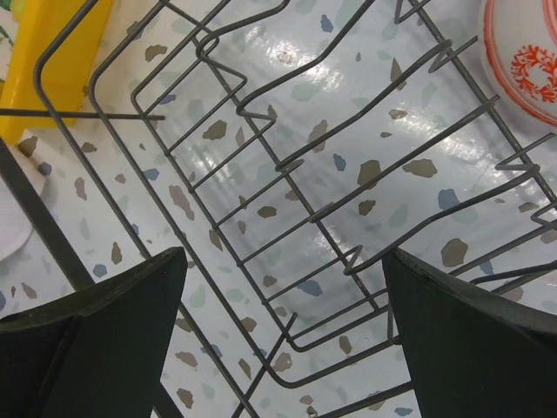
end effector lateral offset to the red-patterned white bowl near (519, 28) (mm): right: 99
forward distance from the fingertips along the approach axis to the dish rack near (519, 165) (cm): 6.1
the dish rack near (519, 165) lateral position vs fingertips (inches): right: 5.2
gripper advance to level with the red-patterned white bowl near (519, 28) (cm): 6.8
